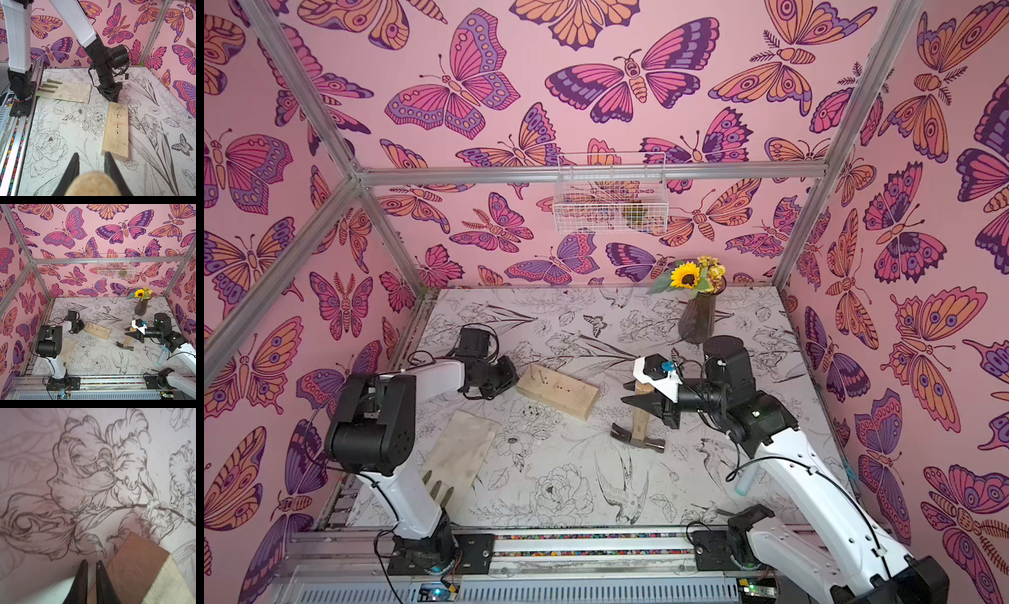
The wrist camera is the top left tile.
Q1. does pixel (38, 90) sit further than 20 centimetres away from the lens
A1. yep

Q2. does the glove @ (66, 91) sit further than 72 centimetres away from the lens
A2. nope

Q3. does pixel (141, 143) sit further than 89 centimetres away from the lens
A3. nope

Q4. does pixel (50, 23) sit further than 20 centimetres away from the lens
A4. yep

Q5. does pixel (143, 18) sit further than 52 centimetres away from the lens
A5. yep

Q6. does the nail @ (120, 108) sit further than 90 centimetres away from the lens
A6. nope

